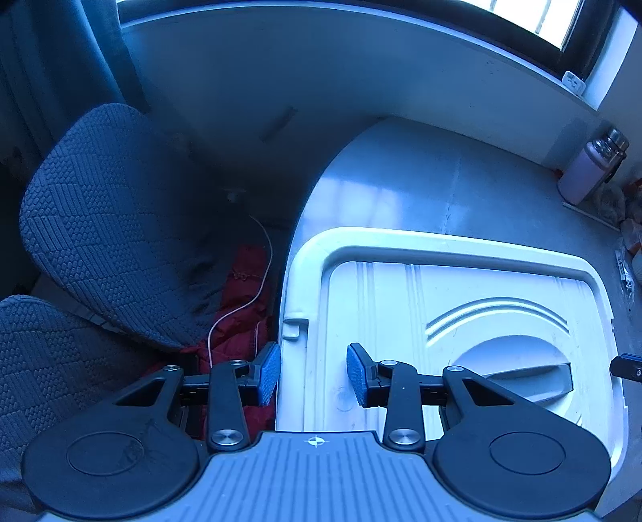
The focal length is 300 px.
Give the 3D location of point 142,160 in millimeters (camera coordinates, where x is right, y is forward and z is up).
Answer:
(-365, 468, 226)

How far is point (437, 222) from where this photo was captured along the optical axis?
476mm

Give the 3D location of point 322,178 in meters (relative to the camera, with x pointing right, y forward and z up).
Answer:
(-0.008, 0.505, 0.173)

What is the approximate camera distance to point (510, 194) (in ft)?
1.790

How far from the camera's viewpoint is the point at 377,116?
1.907ft

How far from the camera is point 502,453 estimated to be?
50 mm

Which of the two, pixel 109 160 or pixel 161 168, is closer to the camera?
pixel 109 160

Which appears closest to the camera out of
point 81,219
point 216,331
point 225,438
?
point 225,438

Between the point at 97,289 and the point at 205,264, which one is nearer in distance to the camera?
the point at 97,289

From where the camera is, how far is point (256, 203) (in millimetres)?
805

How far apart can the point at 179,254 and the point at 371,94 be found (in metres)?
0.540

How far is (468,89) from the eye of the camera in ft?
1.541

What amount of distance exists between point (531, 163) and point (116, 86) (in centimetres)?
100.2

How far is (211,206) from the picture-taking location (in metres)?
0.705

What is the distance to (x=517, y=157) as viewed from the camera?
611 millimetres

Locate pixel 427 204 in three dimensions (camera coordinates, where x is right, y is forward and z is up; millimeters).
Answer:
(177, 493, 125)

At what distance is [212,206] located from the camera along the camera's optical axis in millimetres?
709

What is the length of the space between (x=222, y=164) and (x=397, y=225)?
21.72 inches

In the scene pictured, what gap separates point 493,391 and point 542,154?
0.743 m

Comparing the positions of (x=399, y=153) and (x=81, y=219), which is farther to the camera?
(x=399, y=153)

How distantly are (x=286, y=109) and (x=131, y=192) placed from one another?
38.0cm

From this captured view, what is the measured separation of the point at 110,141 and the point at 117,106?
0.273ft

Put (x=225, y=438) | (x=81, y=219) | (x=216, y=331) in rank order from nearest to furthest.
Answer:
(x=225, y=438), (x=81, y=219), (x=216, y=331)
